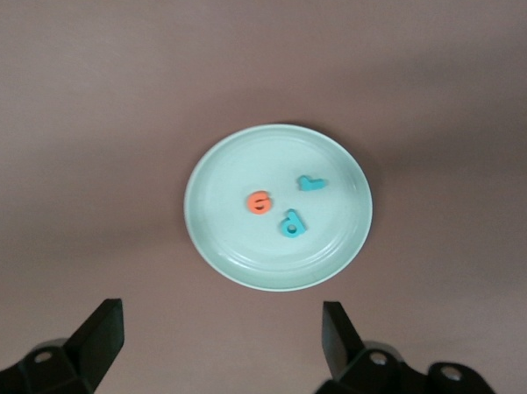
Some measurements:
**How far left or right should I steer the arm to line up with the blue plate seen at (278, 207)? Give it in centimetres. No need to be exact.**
5cm right to line up with the blue plate seen at (278, 207).

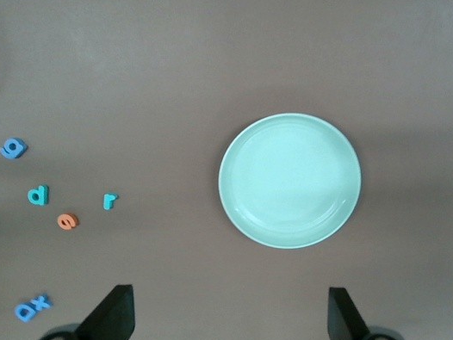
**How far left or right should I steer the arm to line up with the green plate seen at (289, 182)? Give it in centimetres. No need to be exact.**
6cm right to line up with the green plate seen at (289, 182).

